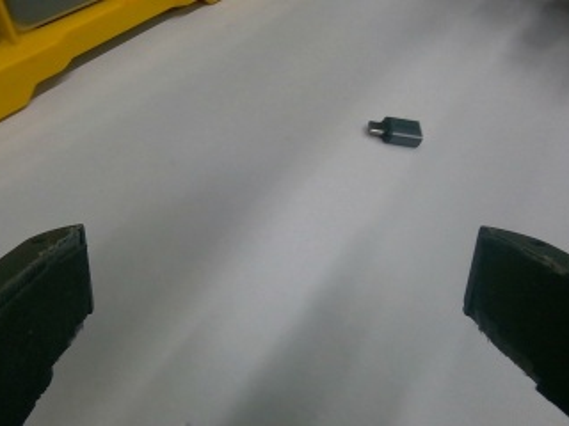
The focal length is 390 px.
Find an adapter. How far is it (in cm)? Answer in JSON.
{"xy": [397, 130], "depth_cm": 19.9}
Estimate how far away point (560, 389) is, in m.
0.069
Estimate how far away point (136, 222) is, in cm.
16.1
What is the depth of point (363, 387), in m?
0.134
